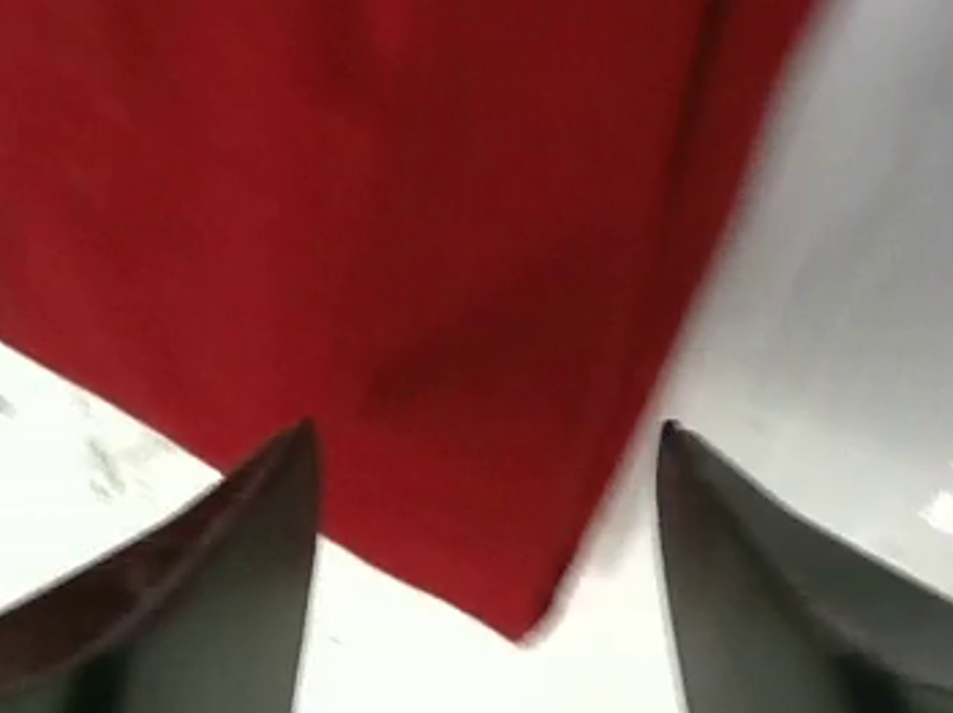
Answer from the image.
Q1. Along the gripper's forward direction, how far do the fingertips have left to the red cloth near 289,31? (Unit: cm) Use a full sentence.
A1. In the gripper's forward direction, the gap from the tips to the red cloth near 289,31 measures 6cm.

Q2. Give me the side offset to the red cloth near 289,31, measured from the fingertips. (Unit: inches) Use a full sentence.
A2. The left-right offset of the red cloth near 289,31 with respect to the end effector is 1in left.

